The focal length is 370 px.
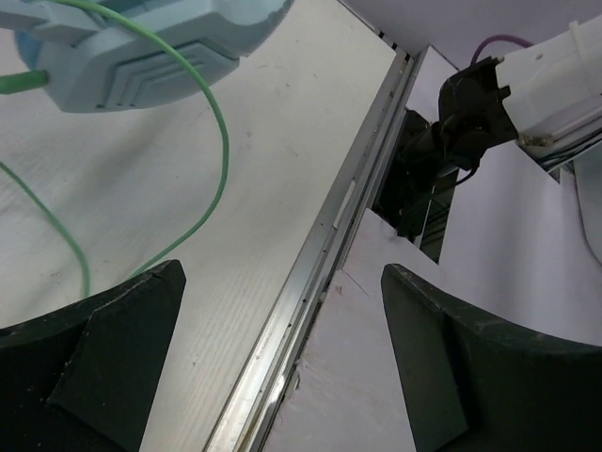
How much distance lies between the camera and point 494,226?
546 millimetres

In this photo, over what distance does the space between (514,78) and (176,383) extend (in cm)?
39.4

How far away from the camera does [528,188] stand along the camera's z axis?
2.064 ft

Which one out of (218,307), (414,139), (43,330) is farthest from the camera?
(414,139)

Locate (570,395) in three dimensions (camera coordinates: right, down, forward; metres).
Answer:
(0.039, 0.023, 0.051)

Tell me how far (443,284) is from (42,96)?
0.453m

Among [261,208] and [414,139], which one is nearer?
[261,208]

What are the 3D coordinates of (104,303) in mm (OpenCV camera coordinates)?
(-51, 20, 99)

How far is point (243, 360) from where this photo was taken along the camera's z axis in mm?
300

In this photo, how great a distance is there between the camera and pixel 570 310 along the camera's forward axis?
0.565 metres

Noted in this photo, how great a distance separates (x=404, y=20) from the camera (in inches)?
24.29

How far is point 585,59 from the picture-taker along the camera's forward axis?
0.305 metres

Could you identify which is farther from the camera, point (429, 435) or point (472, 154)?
point (472, 154)

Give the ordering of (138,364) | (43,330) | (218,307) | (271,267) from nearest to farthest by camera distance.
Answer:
(43,330)
(138,364)
(218,307)
(271,267)

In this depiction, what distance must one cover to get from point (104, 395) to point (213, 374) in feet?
0.672

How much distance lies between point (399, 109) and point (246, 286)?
1.211 feet

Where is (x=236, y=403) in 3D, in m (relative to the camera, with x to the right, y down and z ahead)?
(-0.045, 0.135, 0.286)

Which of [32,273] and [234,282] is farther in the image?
[234,282]

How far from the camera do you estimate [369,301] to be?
14.94 inches

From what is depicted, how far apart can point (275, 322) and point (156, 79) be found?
22.0 cm

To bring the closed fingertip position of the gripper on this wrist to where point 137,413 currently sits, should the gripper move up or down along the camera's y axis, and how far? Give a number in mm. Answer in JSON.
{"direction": "down", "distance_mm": 40}

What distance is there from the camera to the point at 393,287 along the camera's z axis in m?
0.134

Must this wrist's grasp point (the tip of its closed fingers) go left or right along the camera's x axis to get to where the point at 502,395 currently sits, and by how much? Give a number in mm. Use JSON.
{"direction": "right", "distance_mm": 41}

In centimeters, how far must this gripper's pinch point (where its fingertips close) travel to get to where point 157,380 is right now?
6.0

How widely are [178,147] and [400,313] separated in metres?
0.281

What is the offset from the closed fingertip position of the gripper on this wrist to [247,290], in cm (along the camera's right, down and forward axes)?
(-3.5, 3.7, 17.5)

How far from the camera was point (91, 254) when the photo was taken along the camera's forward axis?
0.275 meters
